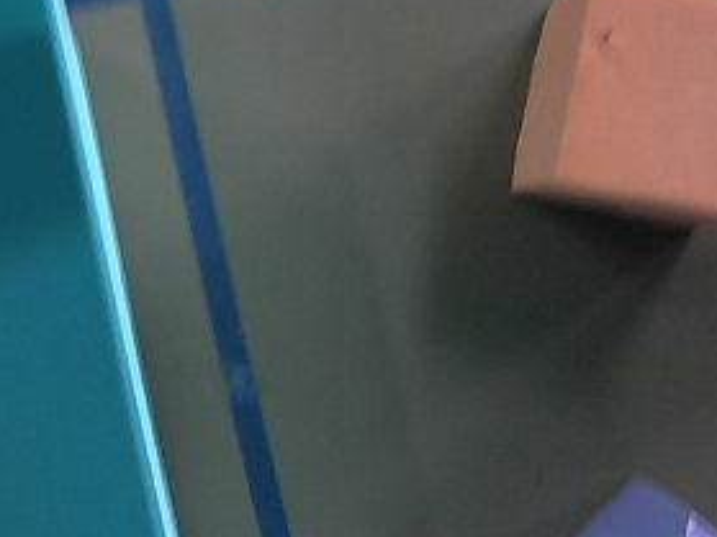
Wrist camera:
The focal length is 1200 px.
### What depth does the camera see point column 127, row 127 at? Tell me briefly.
The depth of point column 127, row 127 is 39.0 cm.

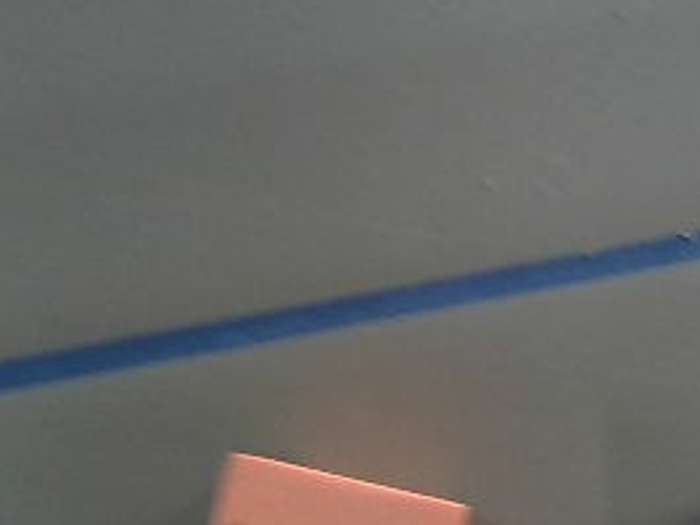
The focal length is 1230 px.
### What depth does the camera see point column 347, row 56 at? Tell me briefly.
The depth of point column 347, row 56 is 39.7 cm.

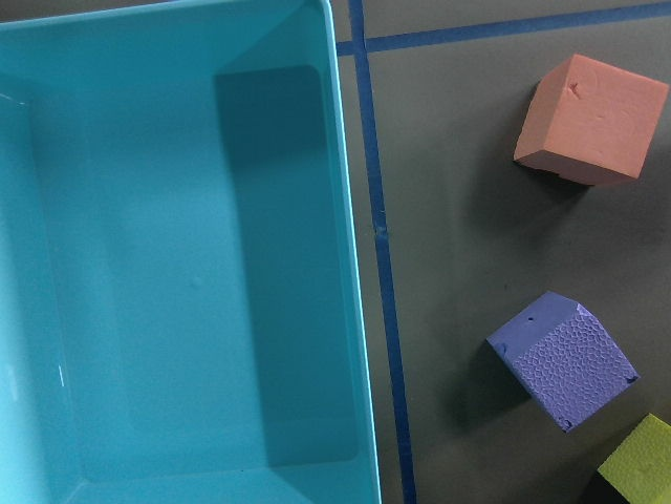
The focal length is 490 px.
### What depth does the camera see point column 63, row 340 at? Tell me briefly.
The depth of point column 63, row 340 is 37.3 cm.

